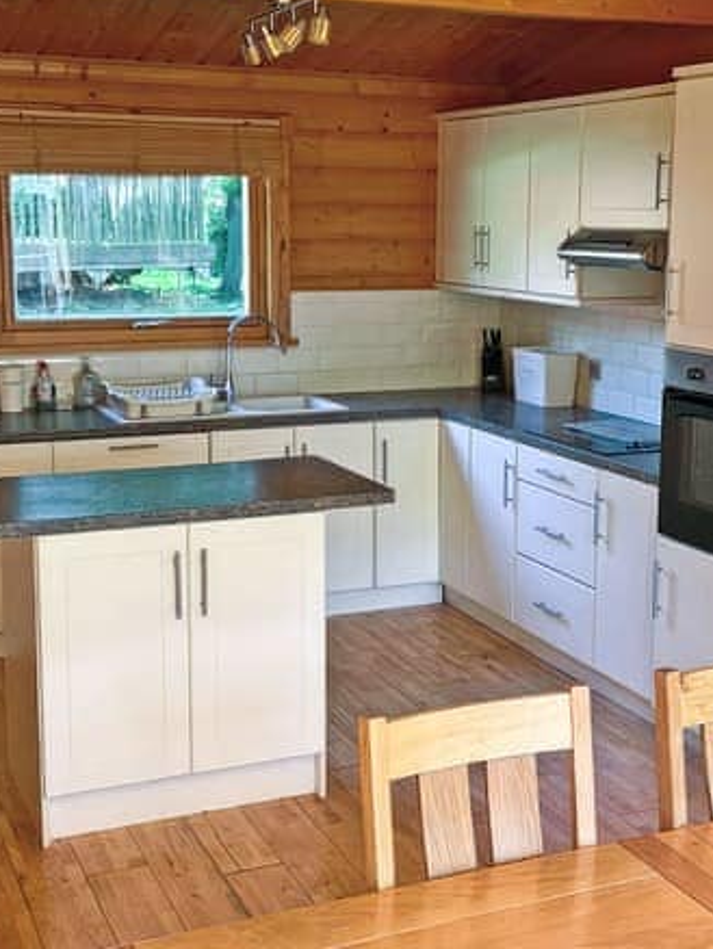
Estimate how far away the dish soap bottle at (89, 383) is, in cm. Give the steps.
Opposite edges: (88, 359), (87, 406)
Actual size ≈ 19.8 cm
Size in the image = √((88 − 87)² + (406 − 359)²) = 47 px
Focal length ≈ 1360 px
Distance from the camera = focal length × actual size ÷ size in the image = 1360 × 19.8 ÷ 47 = 572.9 cm
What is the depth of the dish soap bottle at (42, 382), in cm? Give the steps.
Opposite edges: (43, 360), (43, 410)
Actual size ≈ 20.4 cm
Size in the image = 410 − 360 = 50 px
Distance from the camera = focal length × actual size ÷ size in the image = 1360 × 20.4 ÷ 50 = 554.9 cm
